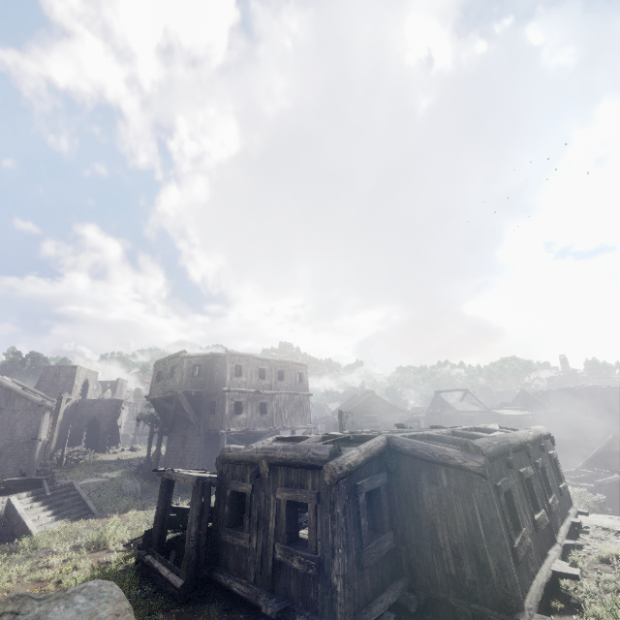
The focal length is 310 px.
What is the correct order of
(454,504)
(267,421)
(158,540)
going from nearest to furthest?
1. (454,504)
2. (158,540)
3. (267,421)

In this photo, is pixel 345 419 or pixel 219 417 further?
pixel 219 417

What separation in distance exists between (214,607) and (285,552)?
2605mm

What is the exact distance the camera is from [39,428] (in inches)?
1128

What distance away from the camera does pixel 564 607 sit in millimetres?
6941

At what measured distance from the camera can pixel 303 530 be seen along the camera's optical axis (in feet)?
35.9

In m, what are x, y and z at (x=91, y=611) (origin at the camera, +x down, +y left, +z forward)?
(3.99, 2.89, 4.10)

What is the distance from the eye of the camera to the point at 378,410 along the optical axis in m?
36.3

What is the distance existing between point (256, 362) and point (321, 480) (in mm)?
19288

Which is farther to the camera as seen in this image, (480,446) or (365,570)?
(480,446)

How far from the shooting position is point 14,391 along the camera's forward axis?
94.9 feet

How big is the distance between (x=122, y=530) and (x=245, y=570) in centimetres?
914

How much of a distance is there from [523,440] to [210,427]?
19.2 m

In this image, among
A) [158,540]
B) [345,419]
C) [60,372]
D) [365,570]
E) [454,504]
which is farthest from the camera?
[60,372]

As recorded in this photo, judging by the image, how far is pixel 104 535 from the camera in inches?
479

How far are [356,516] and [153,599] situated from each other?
17.9 feet

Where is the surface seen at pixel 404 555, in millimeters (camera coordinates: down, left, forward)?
(5784, -2224, 7301)

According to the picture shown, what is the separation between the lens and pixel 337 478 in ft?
21.3

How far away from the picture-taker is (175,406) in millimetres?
23141

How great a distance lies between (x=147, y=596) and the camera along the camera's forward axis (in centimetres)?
816

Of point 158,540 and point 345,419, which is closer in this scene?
point 158,540

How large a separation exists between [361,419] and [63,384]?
130 feet

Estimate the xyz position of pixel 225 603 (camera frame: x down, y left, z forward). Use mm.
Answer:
(7267, 2102, 7688)
